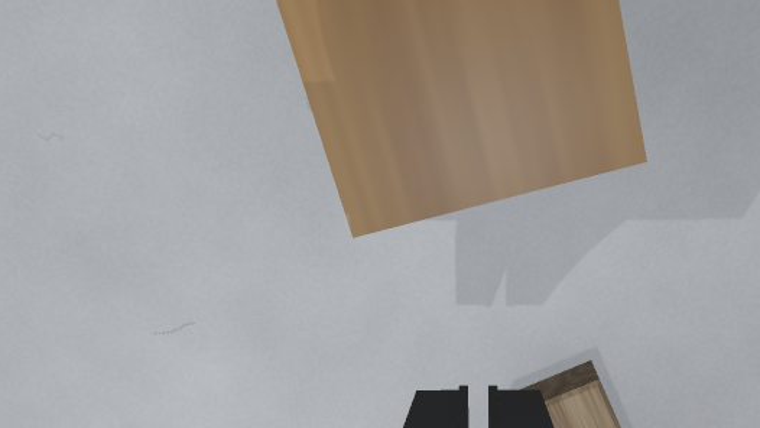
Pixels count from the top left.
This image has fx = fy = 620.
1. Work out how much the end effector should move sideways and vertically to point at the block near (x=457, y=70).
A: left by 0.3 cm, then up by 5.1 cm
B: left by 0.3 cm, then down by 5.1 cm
A
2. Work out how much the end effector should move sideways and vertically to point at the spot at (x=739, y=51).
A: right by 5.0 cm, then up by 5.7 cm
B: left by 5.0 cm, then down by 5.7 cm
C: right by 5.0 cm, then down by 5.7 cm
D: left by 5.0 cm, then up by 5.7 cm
A
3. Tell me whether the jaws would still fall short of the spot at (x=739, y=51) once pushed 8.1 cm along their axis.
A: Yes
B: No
B
